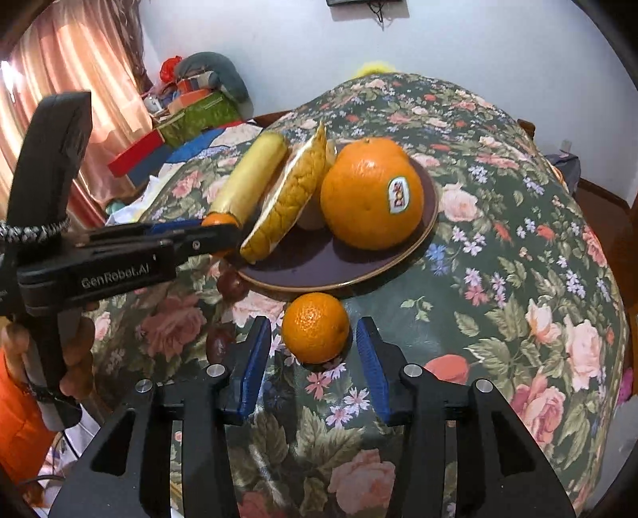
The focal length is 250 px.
Which one is deeper in the image, the spot at (121, 158) or the spot at (211, 262)?
The spot at (121, 158) is the farther one.
Which one is deeper in the image, the spot at (452, 212) or the spot at (188, 133)?
The spot at (188, 133) is the farther one.
Which one is deeper in the image, the spot at (302, 287) or the spot at (327, 121)?
The spot at (327, 121) is the farther one.
